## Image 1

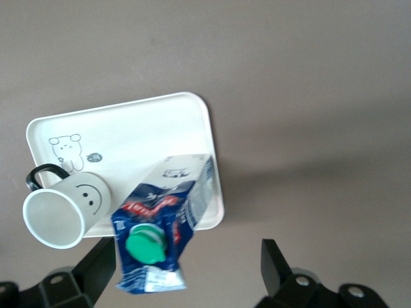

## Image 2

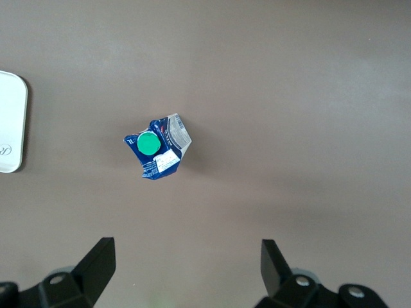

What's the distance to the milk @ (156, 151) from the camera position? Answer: about 13.7 inches
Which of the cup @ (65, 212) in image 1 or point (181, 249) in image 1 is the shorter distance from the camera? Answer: point (181, 249) in image 1
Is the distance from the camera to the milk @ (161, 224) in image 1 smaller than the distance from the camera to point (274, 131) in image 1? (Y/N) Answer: Y
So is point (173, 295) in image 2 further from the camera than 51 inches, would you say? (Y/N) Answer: N
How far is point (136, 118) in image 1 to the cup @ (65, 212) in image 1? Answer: about 7.9 inches
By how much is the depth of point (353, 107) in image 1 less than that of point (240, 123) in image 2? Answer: 8.0 inches
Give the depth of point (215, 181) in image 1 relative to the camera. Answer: about 15.3 inches
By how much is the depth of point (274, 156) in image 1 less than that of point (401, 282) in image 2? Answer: 9.6 inches
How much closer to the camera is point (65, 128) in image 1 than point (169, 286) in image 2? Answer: 8.6 inches
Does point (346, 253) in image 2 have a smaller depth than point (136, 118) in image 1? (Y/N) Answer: N
